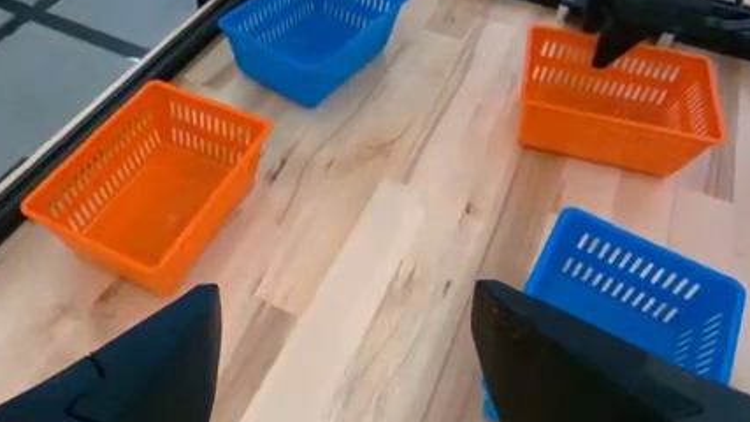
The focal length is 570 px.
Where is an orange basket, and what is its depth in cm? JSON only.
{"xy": [137, 201], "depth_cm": 44.7}
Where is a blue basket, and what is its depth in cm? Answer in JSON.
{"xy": [310, 30], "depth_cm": 60.0}
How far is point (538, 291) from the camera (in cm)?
39.9
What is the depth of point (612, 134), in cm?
45.4
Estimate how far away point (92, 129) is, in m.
0.489
